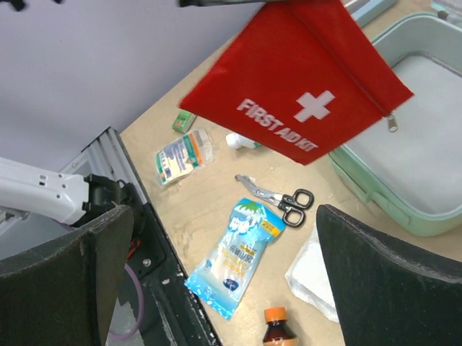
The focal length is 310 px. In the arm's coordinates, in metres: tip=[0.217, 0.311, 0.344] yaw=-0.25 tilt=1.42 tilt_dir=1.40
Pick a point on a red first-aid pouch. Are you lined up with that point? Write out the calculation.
Red first-aid pouch: pixel (301, 84)
Spot straight below the gripper: (332, 298)
Gap right in the picture ≈ 0.035 m (measured in the arm's xy plane; from this camera angle, the point appears left of the landing spot)
Gap up in the picture ≈ 0.130 m
Picture right, in the arm's axes = (cos(yaw), sin(yaw)) = (cos(-0.25), sin(-0.25)) = (0.969, -0.247)
Picture up, in the arm's axes = (-sin(yaw), cos(yaw)) = (0.247, 0.969)
Move = gap right × picture right + gap up × picture up = 0.035 × (0.969, -0.247) + 0.130 × (0.247, 0.969) = (0.066, 0.117) m
Target = tip + move = (0.217, 0.311) + (0.066, 0.117) = (0.283, 0.428) m
Distance to move = √(0.066² + 0.117²) = 0.134 m
Lined up (within 0.02 m)? 0.134 ≥ 0.02, so no
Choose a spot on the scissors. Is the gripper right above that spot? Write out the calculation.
Scissors: pixel (284, 201)
Spot straight below the gripper: (332, 298)
Gap right in the picture ≈ -0.051 m
Gap up in the picture ≈ 0.147 m
Picture right, in the arm's axes = (cos(yaw), sin(yaw)) = (cos(-0.25), sin(-0.25)) = (0.969, -0.247)
Picture up, in the arm's axes = (-sin(yaw), cos(yaw)) = (0.247, 0.969)
Move = gap right × picture right + gap up × picture up = -0.051 × (0.969, -0.247) + 0.147 × (0.247, 0.969) = (-0.013, 0.155) m
Target = tip + move = (0.217, 0.311) + (-0.013, 0.155) = (0.204, 0.466) m
Distance to move = √((-0.013)² + 0.155²) = 0.156 m
Lined up (within 0.02 m)? 0.156 ≥ 0.02, so no
